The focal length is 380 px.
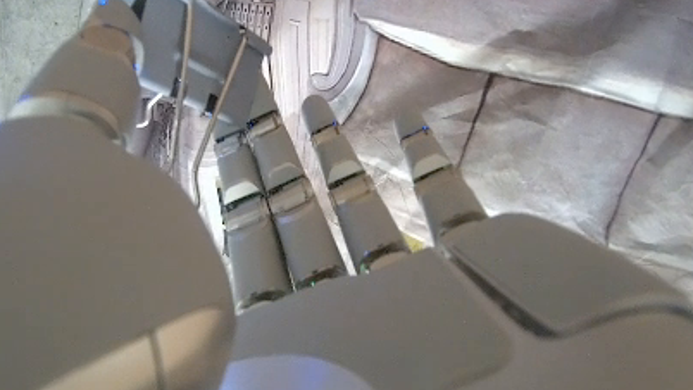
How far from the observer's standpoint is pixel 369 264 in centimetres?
11.5

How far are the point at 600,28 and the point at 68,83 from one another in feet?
1.668

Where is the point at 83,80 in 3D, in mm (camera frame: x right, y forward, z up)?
(-54, 72, 22)

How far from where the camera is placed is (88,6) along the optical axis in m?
0.672

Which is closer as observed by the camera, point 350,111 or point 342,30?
point 342,30

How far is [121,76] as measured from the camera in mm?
78

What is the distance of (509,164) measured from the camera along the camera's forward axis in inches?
18.64

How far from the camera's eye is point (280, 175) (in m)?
0.140

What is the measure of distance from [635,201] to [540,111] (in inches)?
5.69

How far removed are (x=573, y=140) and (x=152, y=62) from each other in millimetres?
460

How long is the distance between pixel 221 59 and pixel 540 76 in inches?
16.70

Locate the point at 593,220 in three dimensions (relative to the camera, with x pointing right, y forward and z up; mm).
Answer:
(280, 491, -26)

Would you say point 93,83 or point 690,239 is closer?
point 93,83

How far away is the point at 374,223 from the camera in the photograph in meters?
0.123

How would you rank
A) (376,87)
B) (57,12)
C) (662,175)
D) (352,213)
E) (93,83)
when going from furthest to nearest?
1. (57,12)
2. (376,87)
3. (662,175)
4. (352,213)
5. (93,83)

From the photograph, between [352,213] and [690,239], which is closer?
[352,213]

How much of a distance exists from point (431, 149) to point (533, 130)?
1.159 feet

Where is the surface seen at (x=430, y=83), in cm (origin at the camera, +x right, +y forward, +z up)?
(10.6, 52.8, 13.6)

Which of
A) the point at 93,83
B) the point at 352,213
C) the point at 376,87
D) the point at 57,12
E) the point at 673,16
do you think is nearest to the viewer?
the point at 93,83

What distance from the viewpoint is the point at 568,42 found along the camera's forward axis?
1.494 feet

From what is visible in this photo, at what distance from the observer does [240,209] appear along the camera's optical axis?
13.6cm

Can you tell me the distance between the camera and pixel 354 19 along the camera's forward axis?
1.695 feet

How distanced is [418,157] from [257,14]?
481 millimetres
